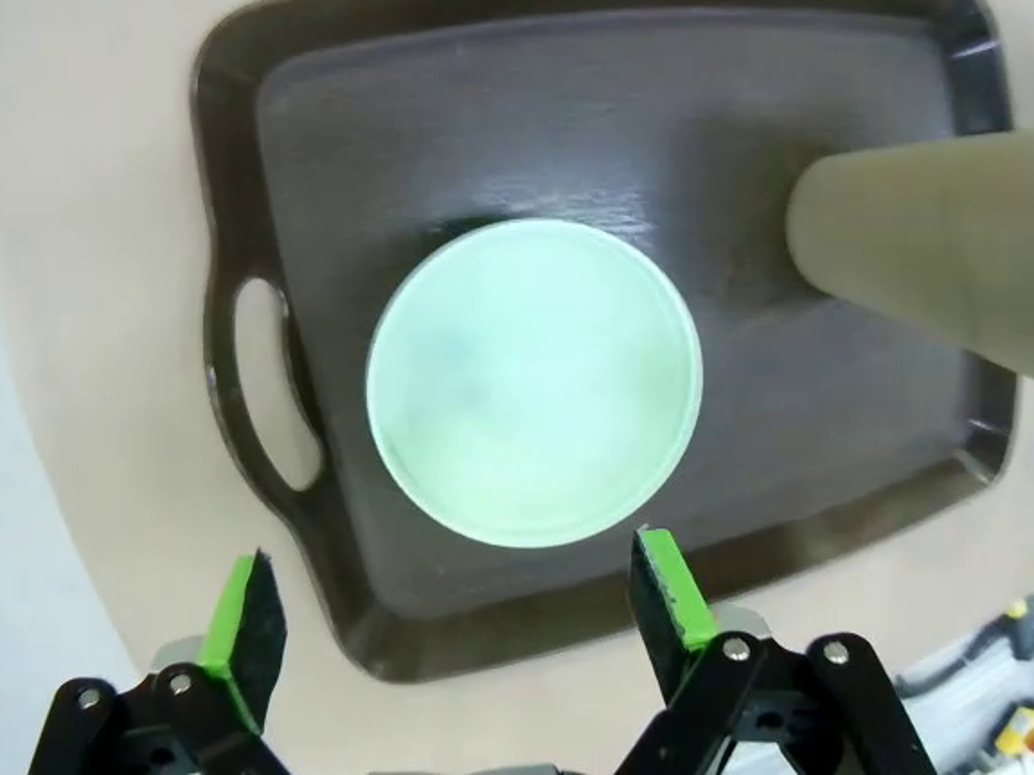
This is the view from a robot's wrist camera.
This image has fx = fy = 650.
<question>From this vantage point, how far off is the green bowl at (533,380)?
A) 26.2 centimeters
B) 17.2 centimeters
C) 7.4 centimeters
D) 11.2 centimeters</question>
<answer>A)</answer>
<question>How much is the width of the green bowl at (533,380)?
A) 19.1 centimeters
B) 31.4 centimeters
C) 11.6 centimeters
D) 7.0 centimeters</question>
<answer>C)</answer>
